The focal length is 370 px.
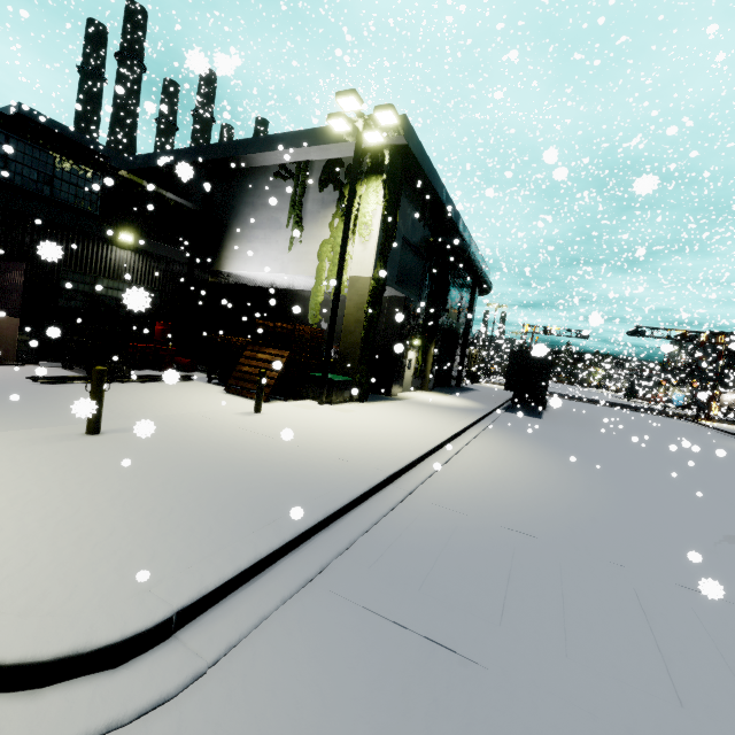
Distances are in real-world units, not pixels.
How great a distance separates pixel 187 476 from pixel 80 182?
46.5 feet

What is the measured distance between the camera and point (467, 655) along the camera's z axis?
10.2ft

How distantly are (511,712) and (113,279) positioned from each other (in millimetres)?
17751

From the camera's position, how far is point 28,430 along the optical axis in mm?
6125

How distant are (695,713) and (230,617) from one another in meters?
3.78

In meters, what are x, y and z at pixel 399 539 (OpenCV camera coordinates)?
(0.42, 2.30, 4.92)

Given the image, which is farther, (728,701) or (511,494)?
(511,494)

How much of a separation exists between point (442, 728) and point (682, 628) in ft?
10.6

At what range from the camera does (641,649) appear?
3.52 m

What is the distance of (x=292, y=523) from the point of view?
4.28 metres

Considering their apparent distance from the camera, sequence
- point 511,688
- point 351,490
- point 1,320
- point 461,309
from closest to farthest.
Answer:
point 511,688 → point 351,490 → point 1,320 → point 461,309

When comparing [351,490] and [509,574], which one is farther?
[351,490]

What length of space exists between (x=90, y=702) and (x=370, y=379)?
42.9ft

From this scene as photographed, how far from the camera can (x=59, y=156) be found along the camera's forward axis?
502 inches

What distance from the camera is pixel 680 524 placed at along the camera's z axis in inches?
281

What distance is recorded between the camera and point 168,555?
3428 mm

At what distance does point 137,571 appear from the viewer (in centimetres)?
316

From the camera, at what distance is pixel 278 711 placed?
2428 millimetres

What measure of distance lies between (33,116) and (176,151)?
1828 centimetres

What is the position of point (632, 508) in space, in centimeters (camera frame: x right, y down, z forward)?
(553, 294, 768)

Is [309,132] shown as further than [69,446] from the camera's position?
Yes

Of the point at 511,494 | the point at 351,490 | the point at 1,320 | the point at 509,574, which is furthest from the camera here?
the point at 1,320

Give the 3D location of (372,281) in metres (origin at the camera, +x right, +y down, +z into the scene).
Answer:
(0.20, -3.30, 14.17)
